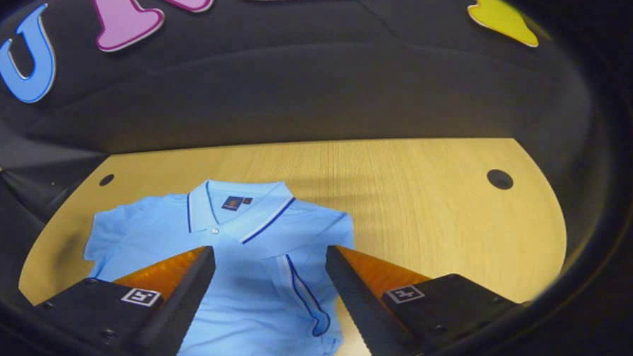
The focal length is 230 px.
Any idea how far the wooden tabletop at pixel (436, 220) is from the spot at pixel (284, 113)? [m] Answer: 0.317 m
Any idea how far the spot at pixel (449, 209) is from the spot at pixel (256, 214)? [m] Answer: 0.293 m
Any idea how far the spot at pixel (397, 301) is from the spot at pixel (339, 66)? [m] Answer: 0.318 m
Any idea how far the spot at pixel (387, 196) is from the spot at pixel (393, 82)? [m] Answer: 0.198 m
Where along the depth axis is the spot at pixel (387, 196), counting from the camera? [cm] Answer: Close to 33.7 cm.
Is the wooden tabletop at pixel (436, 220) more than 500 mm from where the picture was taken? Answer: Nope.
